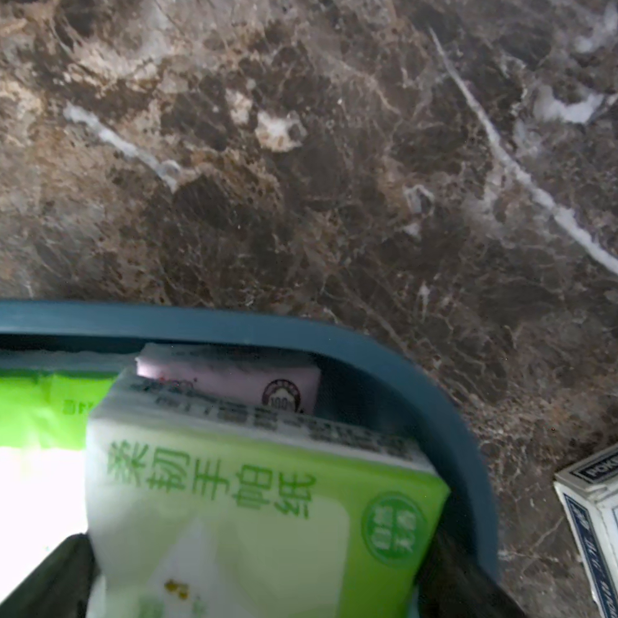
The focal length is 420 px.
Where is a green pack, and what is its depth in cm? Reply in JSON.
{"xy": [264, 516], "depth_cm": 8.0}
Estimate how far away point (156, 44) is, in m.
0.134
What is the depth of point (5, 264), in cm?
13.7
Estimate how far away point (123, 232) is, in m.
0.139
